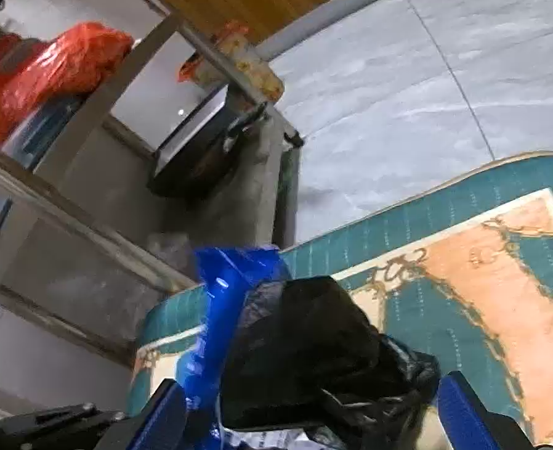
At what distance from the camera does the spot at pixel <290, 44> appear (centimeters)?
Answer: 146 centimeters.
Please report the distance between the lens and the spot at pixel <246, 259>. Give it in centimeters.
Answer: 20 centimeters.
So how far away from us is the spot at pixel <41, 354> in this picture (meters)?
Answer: 0.59 meters.
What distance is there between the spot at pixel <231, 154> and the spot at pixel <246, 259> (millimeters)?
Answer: 675 millimeters.
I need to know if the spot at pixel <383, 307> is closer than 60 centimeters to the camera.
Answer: Yep.
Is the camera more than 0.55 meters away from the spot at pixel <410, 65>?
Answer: Yep.
